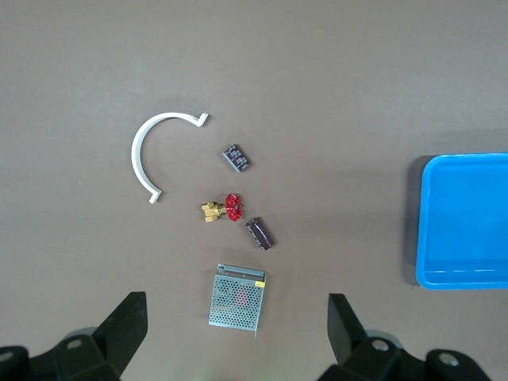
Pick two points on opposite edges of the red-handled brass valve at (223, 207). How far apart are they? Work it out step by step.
Actual span ~ 7.6 cm
Edge pixels: (201, 208), (241, 207)
Span in pixels = sqrt((241 - 201)**2 + (208 - 207)**2) = 40 px
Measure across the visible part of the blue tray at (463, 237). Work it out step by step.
Actual span ~ 26.0 cm
Edge pixels: (461, 155), (461, 288)
Span in pixels = 288 - 155 = 133 px
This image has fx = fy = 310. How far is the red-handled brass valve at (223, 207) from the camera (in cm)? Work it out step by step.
Depth = focal length * actual span / span in pixels = 310 * 7.6 / 40 = 58.9 cm
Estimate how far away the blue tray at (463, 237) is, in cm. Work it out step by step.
Depth = focal length * actual span / span in pixels = 310 * 26.0 / 133 = 60.6 cm
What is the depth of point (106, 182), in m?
0.606
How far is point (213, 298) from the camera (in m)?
0.604
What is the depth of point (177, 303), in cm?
65.1
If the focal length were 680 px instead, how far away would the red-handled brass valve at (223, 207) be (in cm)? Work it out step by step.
Depth = focal length * actual span / span in pixels = 680 * 7.6 / 40 = 129.2 cm
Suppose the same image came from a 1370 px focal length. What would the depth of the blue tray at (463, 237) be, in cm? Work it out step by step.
Depth = focal length * actual span / span in pixels = 1370 * 26.0 / 133 = 267.8 cm
